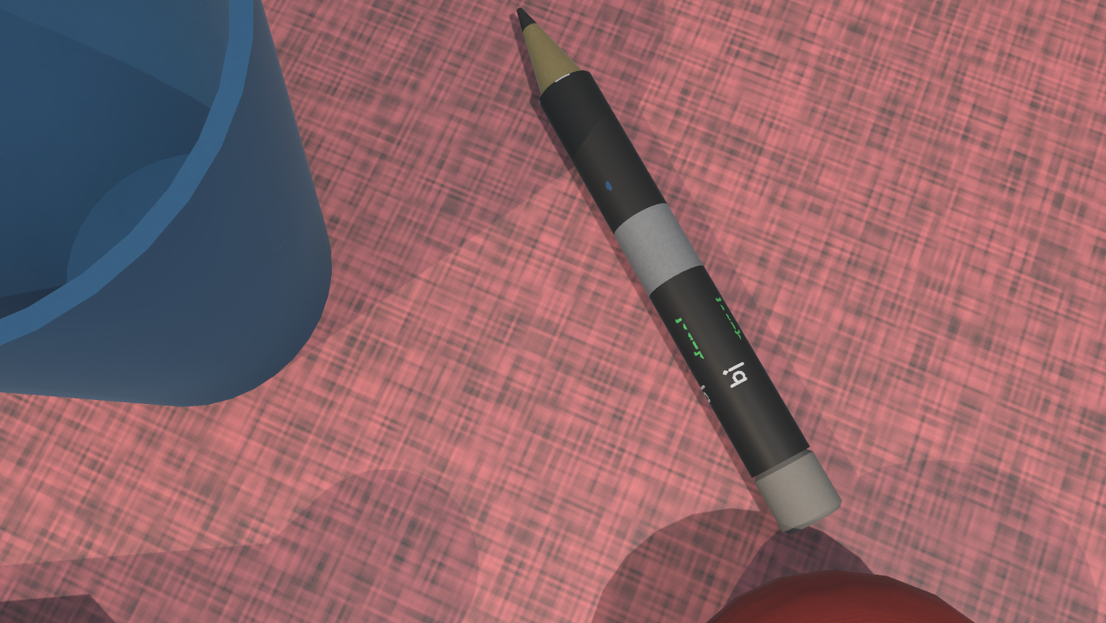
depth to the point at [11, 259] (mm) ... 192
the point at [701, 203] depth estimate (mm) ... 217
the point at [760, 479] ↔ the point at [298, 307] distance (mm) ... 97
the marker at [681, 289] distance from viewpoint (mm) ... 198
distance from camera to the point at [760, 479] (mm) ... 191
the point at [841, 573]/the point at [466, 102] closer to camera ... point at [841, 573]
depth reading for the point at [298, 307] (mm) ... 186
